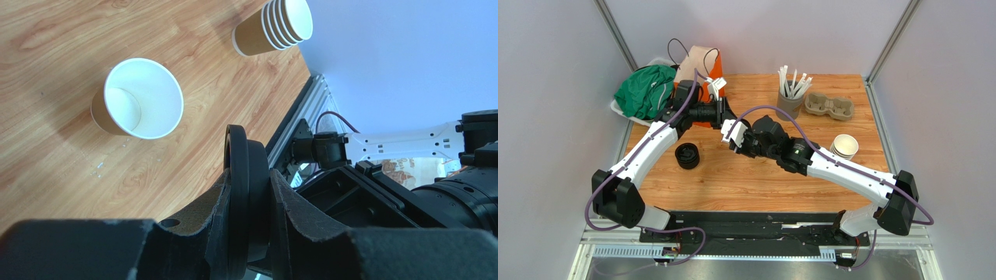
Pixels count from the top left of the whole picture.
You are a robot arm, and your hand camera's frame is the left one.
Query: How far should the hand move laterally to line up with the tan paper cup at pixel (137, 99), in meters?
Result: It comes to 0.159 meters to the left.
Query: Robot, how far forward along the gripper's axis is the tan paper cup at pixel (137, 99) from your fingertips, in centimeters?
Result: About 18.5 centimeters along the axis.
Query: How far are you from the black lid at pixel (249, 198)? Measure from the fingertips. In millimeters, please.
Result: Around 32 millimeters to the black lid at pixel (249, 198).
